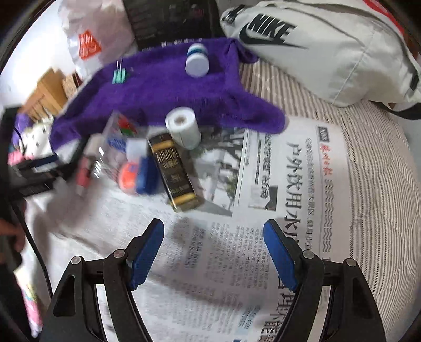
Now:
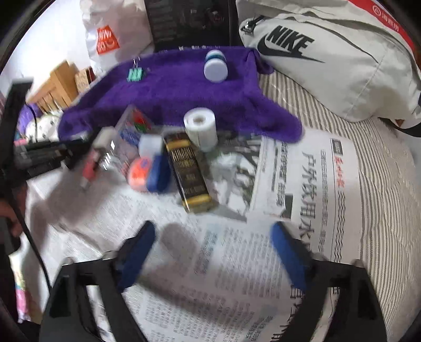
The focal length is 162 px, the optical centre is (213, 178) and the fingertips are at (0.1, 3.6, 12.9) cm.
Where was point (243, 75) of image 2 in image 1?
[224, 67]
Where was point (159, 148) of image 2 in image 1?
[145, 151]
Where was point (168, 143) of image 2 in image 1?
[153, 145]
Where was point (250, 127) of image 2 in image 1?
[232, 121]
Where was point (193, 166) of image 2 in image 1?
[177, 166]
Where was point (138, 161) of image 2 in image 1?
[126, 165]
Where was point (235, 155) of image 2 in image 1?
[218, 150]
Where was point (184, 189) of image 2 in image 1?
[170, 189]
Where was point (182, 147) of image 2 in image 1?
[166, 148]
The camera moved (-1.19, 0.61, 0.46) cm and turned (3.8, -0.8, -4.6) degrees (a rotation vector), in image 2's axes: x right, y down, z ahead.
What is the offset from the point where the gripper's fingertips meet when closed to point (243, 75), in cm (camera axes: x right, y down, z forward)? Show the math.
In image 1: (224, 67)
Lens distortion: too large to triangulate
Estimated depth ≈ 22.5 cm
Right of the camera ≈ 4.8 cm
Down from the camera ≈ -17.2 cm
From the fingertips = (right, down, depth) − fingertips = (4.8, -17.2, 22.5) − (0.1, 3.6, 12.9) = (4.7, -20.8, 9.6) cm
Would the fingertips close on that exact spot? no
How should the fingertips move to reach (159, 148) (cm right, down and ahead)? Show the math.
In image 1: (145, 151)
Lens distortion: small
With the camera's turn undone = (145, 151) rotated by (-3.8, 0.8, 4.6) degrees = (150, 157)
Disparity in x = 150 − 159 = -9 px, too small to triangulate
Estimated depth ≈ 14.2 cm
Right of the camera ≈ -5.0 cm
Down from the camera ≈ -2.8 cm
From the fingertips = (right, down, depth) − fingertips = (-5.0, -2.8, 14.2) − (0.1, 3.6, 12.9) = (-5.1, -6.4, 1.3) cm
Would the fingertips close on that exact spot? no
